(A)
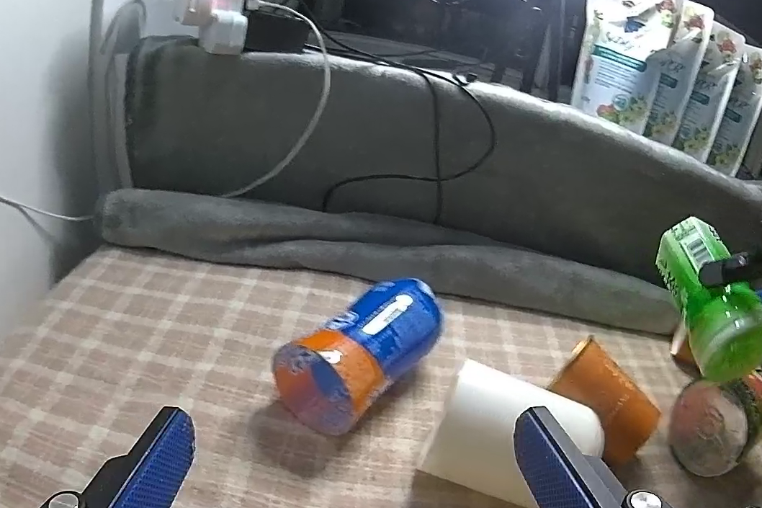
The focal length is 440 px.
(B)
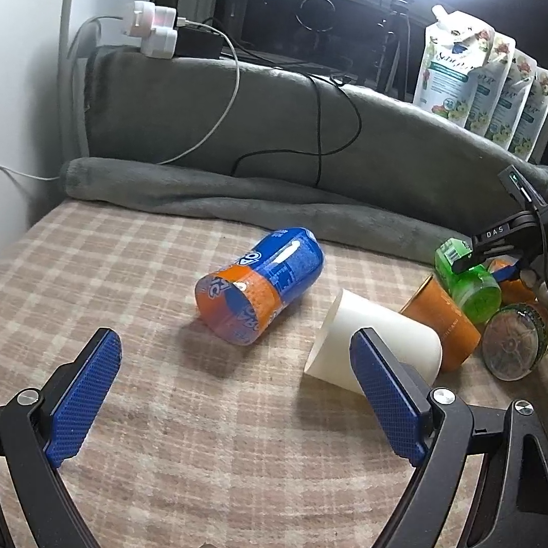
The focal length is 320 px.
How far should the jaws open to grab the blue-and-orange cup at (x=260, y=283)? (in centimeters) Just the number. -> 5.5
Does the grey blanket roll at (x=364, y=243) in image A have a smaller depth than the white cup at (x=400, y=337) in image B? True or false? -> False
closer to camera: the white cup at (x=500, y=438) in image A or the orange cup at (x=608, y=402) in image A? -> white cup
